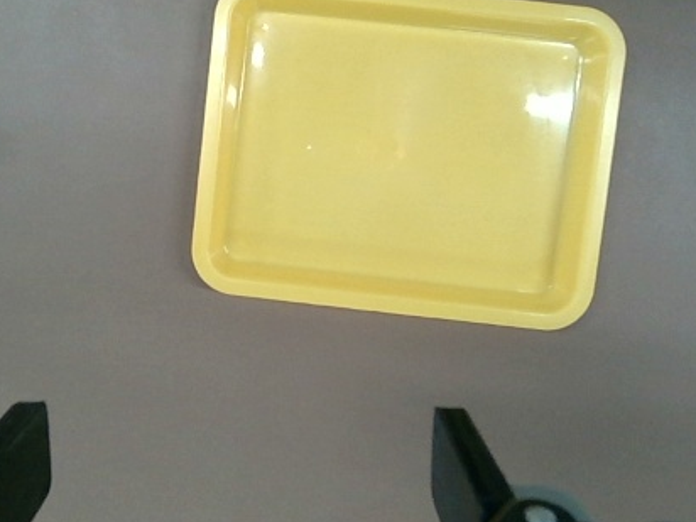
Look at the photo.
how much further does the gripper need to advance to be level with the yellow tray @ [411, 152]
Around 40.1 centimetres to go.
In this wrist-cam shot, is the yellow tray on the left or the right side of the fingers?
Right, judging by the image.
